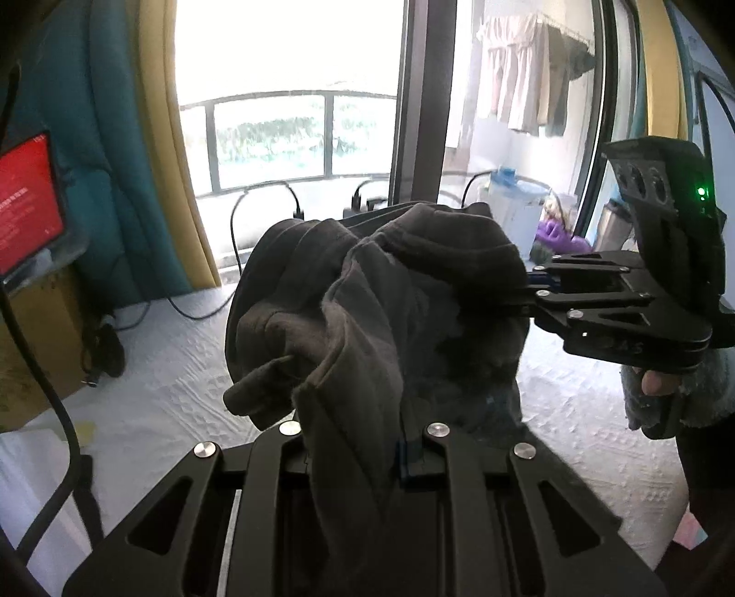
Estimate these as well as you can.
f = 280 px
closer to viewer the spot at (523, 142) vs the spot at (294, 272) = The spot at (294, 272).
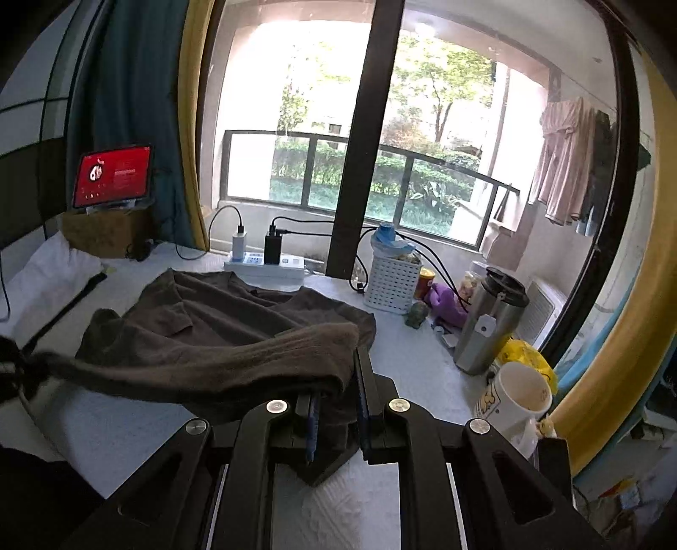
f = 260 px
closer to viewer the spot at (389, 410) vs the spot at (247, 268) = The spot at (389, 410).
